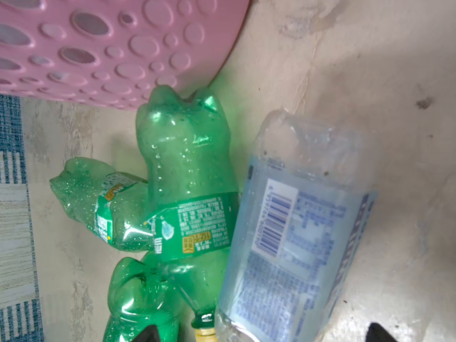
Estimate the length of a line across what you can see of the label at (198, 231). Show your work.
Real size ≈ 3.0 cm
Endpoints: (191, 199), (203, 252)
Size in the image = √((203 − 191)² + (252 − 199)²) = 54 px
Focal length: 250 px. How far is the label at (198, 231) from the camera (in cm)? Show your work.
Depth = focal length × real size ÷ size in the image = 250 × 3.0 ÷ 54 = 13.9 cm
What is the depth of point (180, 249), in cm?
14.3
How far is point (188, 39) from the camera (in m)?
0.152
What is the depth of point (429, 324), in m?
0.125
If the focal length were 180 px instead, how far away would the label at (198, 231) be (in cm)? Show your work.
Depth = focal length × real size ÷ size in the image = 180 × 3.0 ÷ 54 = 10.0 cm
